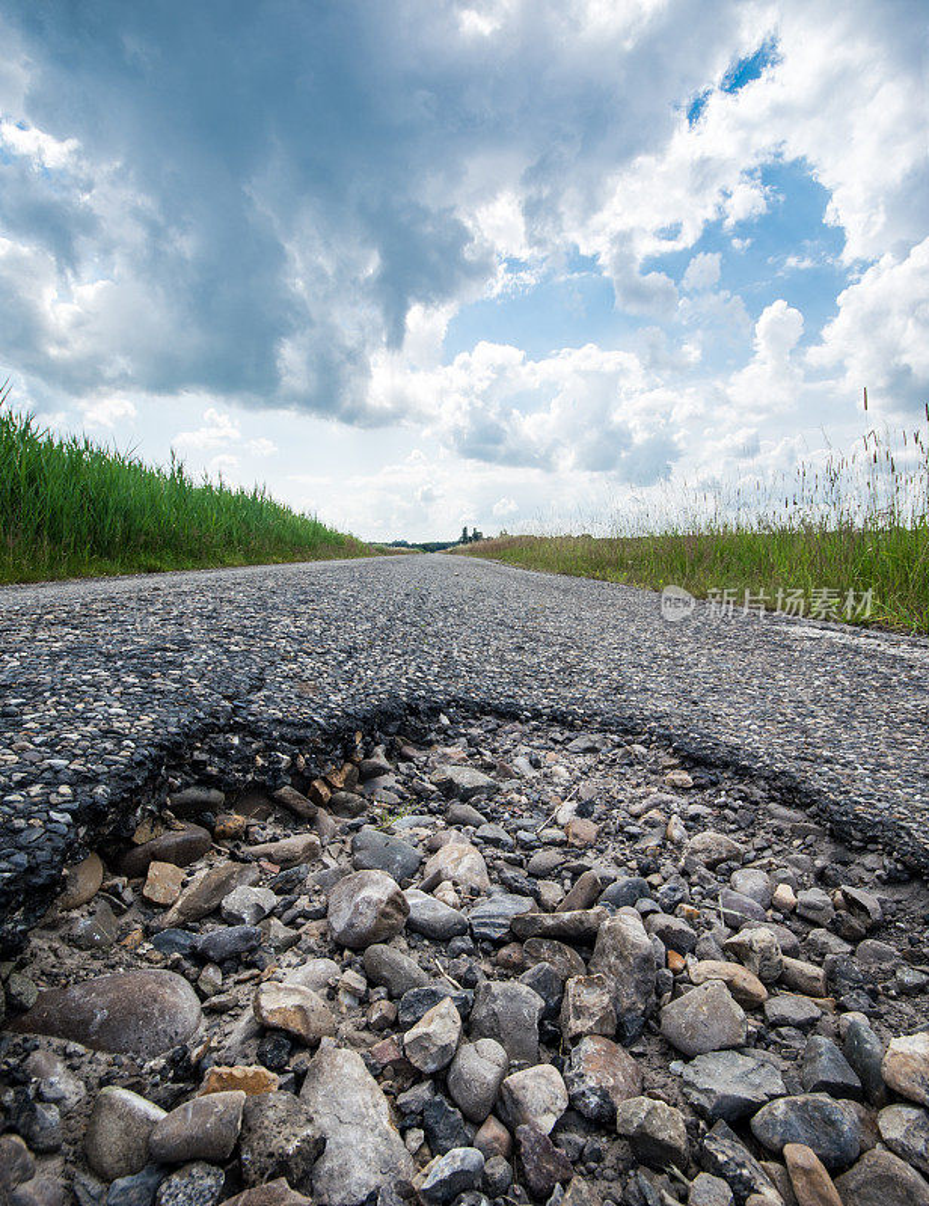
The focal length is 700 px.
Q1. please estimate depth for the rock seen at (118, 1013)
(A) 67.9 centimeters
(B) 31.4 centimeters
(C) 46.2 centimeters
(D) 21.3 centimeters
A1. (B)

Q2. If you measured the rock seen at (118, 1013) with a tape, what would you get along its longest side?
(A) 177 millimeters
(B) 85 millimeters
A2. (B)

